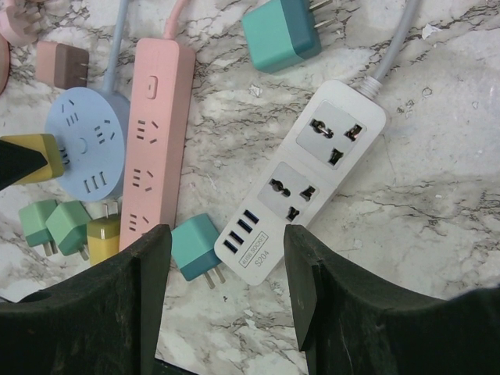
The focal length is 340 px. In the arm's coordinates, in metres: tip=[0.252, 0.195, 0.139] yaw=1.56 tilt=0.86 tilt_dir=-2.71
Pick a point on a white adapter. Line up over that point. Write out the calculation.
White adapter: pixel (341, 121)
Where the gripper would land: (295, 200)
Error right in the picture ≈ 0.030 m
Error up in the picture ≈ 0.052 m
Picture right, in the arm's axes = (cos(yaw), sin(yaw)) = (cos(1.56), sin(1.56)) = (0.011, 1.000)
Picture up, in the arm's axes = (-sin(yaw), cos(yaw)) = (-1.000, 0.011)
Move = error right × picture right + error up × picture up = 0.030 × (0.011, 1.000) + 0.052 × (-1.000, 0.011) = (-0.052, 0.031) m
New position = tip + move = (0.252, 0.195) + (-0.052, 0.031) = (0.200, 0.226) m
Distance to move = √((-0.052)² + 0.031²) = 0.061 m
Lined up before moving (within 0.02 m)? 0.061 ≥ 0.02, so no
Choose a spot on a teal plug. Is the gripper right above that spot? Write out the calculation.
Teal plug: pixel (279, 25)
Where the gripper would land: (295, 200)
Error right in the picture ≈ -0.011 m
Error up in the picture ≈ 0.118 m
Picture right, in the arm's axes = (cos(yaw), sin(yaw)) = (cos(1.56), sin(1.56)) = (0.011, 1.000)
Picture up, in the arm's axes = (-sin(yaw), cos(yaw)) = (-1.000, 0.011)
Move = error right × picture right + error up × picture up = -0.011 × (0.011, 1.000) + 0.118 × (-1.000, 0.011) = (-0.118, -0.010) m
New position = tip + move = (0.252, 0.195) + (-0.118, -0.010) = (0.134, 0.185) m
Distance to move = √((-0.118)² + (-0.010)²) = 0.118 m
Lined up (within 0.02 m)? 0.118 ≥ 0.02, so no
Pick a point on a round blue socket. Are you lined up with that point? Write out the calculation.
Round blue socket: pixel (88, 115)
Where the gripper would land: (295, 200)
Error right in the picture ≈ -0.196 m
Error up in the picture ≈ 0.068 m
Picture right, in the arm's axes = (cos(yaw), sin(yaw)) = (cos(1.56), sin(1.56)) = (0.011, 1.000)
Picture up, in the arm's axes = (-sin(yaw), cos(yaw)) = (-1.000, 0.011)
Move = error right × picture right + error up × picture up = -0.196 × (0.011, 1.000) + 0.068 × (-1.000, 0.011) = (-0.070, -0.195) m
New position = tip + move = (0.252, 0.195) + (-0.070, -0.195) = (0.182, 0.000) m
Distance to move = √((-0.070)² + (-0.195)²) = 0.207 m
Lined up (within 0.02 m)? 0.207 ≥ 0.02, so no
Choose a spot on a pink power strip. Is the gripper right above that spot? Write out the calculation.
Pink power strip: pixel (164, 68)
Where the gripper would land: (295, 200)
Error right in the picture ≈ -0.106 m
Error up in the picture ≈ 0.099 m
Picture right, in the arm's axes = (cos(yaw), sin(yaw)) = (cos(1.56), sin(1.56)) = (0.011, 1.000)
Picture up, in the arm's axes = (-sin(yaw), cos(yaw)) = (-1.000, 0.011)
Move = error right × picture right + error up × picture up = -0.106 × (0.011, 1.000) + 0.099 × (-1.000, 0.011) = (-0.100, -0.105) m
New position = tip + move = (0.252, 0.195) + (-0.100, -0.105) = (0.152, 0.090) m
Distance to move = √((-0.100)² + (-0.105)²) = 0.145 m
Lined up (within 0.02 m)? 0.145 ≥ 0.02, so no
